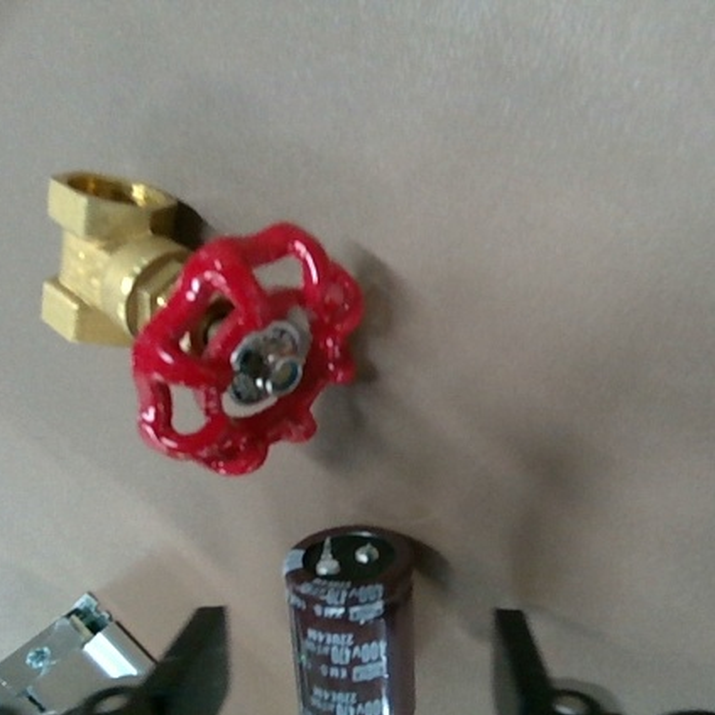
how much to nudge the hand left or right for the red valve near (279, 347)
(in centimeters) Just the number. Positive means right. -1.1
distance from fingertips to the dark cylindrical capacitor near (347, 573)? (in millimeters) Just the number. 32
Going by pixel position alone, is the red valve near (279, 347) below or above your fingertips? above
